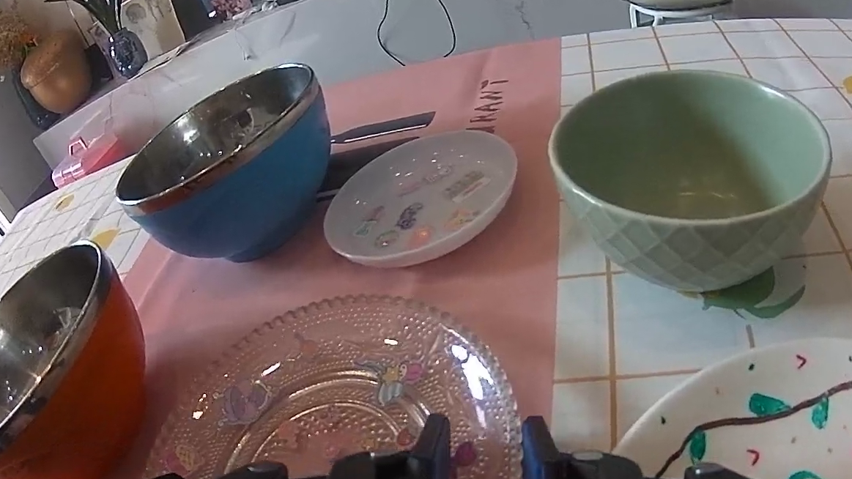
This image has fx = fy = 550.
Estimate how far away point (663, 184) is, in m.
0.21
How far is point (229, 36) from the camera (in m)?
1.37
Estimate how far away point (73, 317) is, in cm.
21.1
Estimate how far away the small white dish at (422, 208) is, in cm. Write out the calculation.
True size ≈ 9.7 cm
Edges: (329, 244), (515, 156)
Size in the image = √((515 - 329)² + (244 - 156)²) = 206 px
Distance from the camera = focal length · true size / size in the image = 550 · 9.7 / 206 = 25.9 cm
